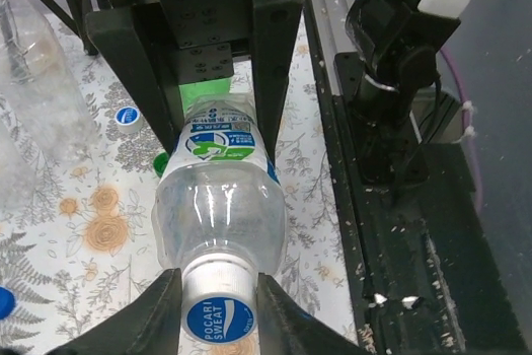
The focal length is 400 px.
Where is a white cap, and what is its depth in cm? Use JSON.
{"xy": [219, 281], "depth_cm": 14.3}
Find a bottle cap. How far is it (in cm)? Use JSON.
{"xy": [129, 119], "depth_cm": 45.6}
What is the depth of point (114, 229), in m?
0.406
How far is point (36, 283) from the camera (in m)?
0.382
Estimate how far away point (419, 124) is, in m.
0.454
